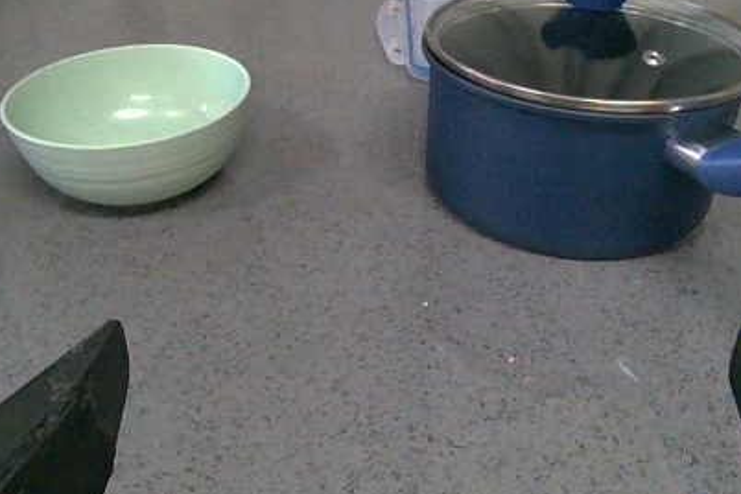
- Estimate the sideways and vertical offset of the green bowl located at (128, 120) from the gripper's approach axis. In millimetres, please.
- left: 154 mm, then down: 134 mm
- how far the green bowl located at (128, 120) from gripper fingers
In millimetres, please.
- 402 mm
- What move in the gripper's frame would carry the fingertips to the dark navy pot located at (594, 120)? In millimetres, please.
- right: 95 mm, then down: 68 mm, then forward: 211 mm
